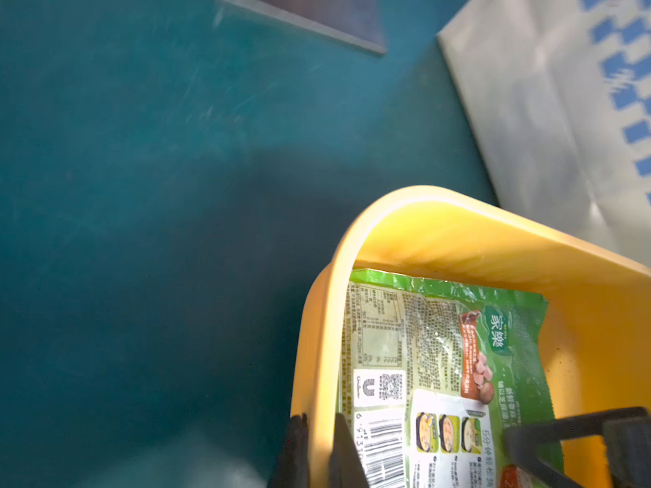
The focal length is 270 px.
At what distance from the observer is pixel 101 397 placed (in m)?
0.112

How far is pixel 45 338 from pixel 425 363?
0.172 meters

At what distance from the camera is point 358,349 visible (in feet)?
0.412

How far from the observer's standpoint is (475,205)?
0.119 meters

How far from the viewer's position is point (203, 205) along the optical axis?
0.148 metres

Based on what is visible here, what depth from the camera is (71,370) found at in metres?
0.110

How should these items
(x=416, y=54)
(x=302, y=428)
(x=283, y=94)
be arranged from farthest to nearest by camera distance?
1. (x=416, y=54)
2. (x=283, y=94)
3. (x=302, y=428)

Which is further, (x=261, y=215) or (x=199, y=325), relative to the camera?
(x=261, y=215)

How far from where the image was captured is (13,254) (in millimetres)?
110

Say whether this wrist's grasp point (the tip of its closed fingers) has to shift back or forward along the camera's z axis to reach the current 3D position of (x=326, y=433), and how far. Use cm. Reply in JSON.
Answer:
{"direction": "back", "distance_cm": 2.3}

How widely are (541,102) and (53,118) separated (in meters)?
0.323

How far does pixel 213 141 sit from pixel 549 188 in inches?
10.69

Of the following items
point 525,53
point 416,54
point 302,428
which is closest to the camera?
point 302,428

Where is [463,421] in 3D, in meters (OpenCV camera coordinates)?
(0.074, 0.089, 0.142)

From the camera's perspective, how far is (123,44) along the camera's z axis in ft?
0.480

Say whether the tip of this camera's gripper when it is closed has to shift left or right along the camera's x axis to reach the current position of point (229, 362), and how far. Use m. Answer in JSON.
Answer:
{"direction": "left", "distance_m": 0.049}

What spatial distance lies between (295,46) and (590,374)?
0.315m

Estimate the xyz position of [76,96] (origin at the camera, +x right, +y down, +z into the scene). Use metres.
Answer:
(-0.117, -0.065, 0.132)

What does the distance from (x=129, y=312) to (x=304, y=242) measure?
0.095 metres

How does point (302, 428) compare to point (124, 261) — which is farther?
point (124, 261)

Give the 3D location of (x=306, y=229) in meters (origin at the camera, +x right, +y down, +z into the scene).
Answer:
(-0.012, -0.007, 0.173)

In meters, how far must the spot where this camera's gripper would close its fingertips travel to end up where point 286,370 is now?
0.062

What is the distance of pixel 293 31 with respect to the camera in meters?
0.199

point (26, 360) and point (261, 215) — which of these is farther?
point (261, 215)

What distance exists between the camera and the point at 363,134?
0.694 ft

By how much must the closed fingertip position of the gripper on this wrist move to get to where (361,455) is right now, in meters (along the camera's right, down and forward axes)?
(0.016, 0.028, 0.019)

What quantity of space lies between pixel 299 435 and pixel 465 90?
312mm
